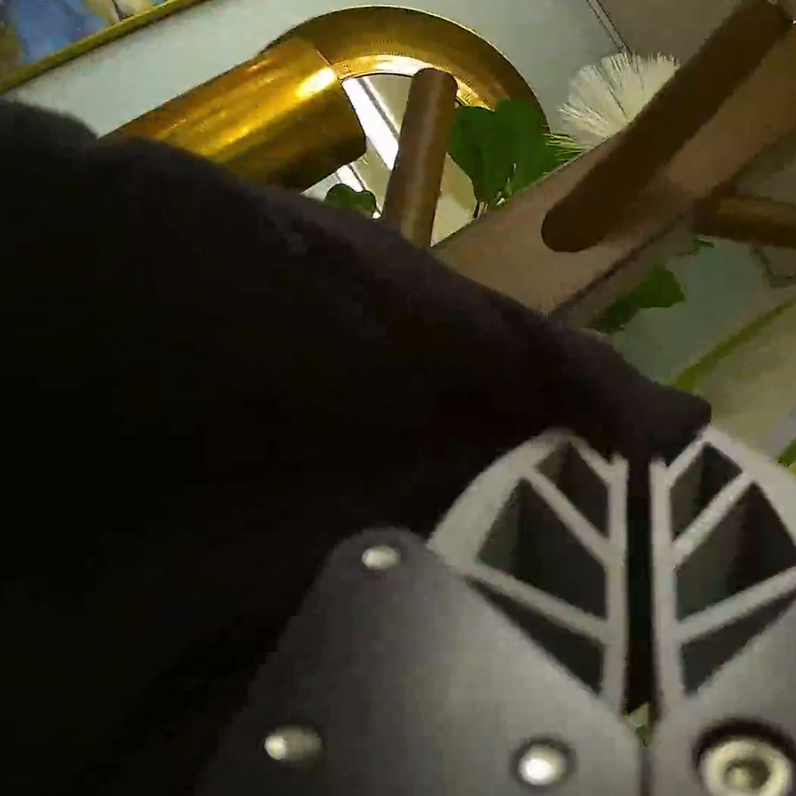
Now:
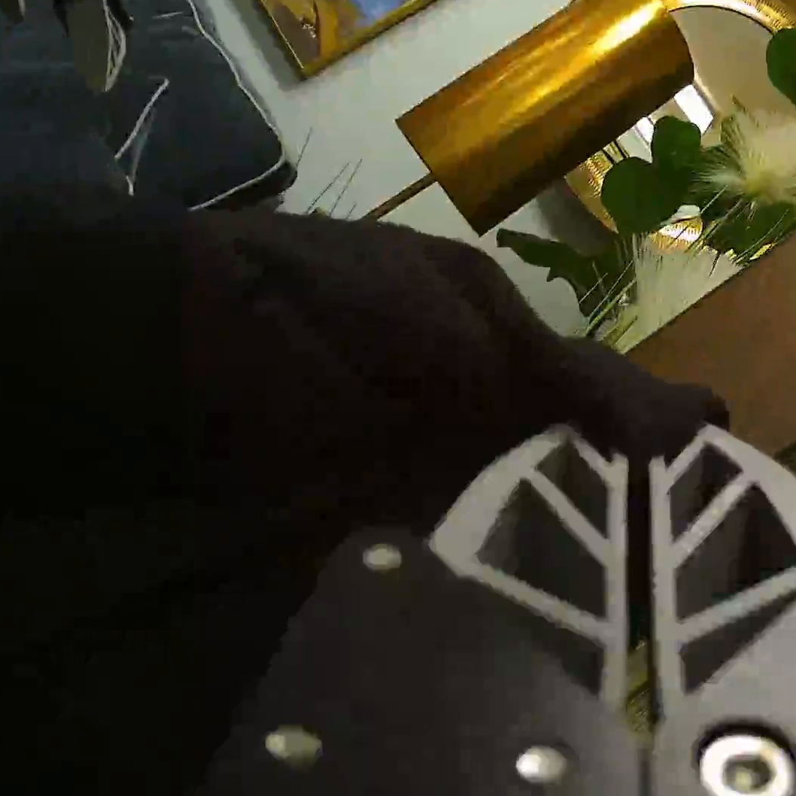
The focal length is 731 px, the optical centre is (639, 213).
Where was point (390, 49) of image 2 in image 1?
[52, 89]
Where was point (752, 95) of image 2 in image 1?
hidden
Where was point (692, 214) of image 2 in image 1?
hidden
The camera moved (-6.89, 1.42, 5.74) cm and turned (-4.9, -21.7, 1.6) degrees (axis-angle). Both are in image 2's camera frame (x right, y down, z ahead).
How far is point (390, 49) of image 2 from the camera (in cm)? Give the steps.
In image 1: (52, 89)
Lens distortion: too large to triangulate
Estimated depth ≈ 160.6 cm
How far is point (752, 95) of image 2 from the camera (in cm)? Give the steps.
In image 1: hidden, so can't triangulate
Estimated depth ≈ 167.9 cm
